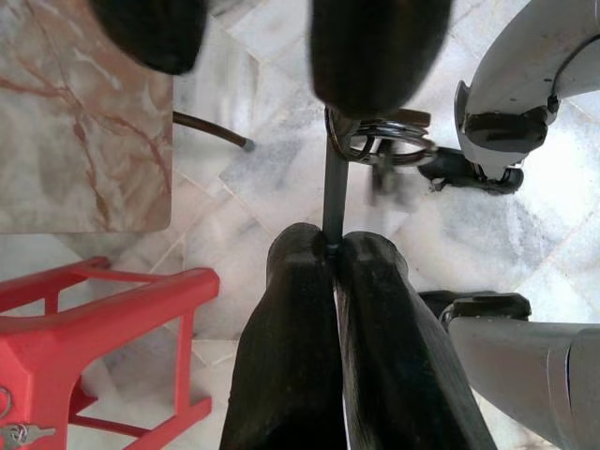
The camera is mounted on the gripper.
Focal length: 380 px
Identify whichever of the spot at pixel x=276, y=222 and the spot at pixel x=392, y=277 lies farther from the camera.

The spot at pixel x=276, y=222

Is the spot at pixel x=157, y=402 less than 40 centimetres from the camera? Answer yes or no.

No

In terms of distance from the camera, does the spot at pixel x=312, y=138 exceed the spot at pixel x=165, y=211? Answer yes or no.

Yes

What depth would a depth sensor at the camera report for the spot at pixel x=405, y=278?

7.4 centimetres

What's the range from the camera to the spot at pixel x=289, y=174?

82.2 centimetres

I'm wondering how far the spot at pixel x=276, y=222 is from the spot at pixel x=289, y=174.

10.8 centimetres

